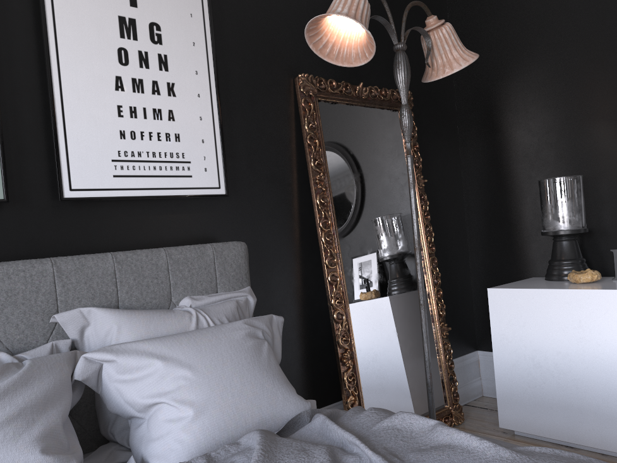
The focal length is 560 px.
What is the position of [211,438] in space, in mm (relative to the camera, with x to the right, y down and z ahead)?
(-300, 638, 1720)

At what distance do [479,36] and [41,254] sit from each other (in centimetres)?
323

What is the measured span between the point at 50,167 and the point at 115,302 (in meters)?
0.60

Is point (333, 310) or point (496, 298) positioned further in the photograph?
point (496, 298)

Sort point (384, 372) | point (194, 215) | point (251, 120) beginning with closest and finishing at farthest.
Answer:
point (194, 215) < point (251, 120) < point (384, 372)

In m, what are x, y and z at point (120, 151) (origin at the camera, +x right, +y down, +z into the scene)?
(-0.80, -0.34, 2.41)

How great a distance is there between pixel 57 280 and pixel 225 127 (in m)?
1.14

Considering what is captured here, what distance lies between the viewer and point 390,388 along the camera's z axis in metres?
3.23

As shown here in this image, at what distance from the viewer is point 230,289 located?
2.58 meters

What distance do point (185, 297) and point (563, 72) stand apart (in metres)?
2.76

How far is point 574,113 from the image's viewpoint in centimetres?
353

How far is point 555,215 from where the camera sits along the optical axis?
3349 millimetres

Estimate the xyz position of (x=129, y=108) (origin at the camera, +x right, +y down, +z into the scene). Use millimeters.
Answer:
(-775, -529, 2443)

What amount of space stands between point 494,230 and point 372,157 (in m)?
1.17

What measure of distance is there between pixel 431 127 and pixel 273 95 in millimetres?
1397

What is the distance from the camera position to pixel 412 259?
139 inches

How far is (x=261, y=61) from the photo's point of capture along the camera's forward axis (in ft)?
9.84

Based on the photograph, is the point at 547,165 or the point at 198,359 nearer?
the point at 198,359

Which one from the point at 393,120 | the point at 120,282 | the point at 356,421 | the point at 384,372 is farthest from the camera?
the point at 393,120

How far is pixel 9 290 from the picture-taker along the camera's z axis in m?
1.98

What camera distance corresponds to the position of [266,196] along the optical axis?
296cm

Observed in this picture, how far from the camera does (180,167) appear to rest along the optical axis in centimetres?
259

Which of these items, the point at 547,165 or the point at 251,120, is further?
the point at 547,165
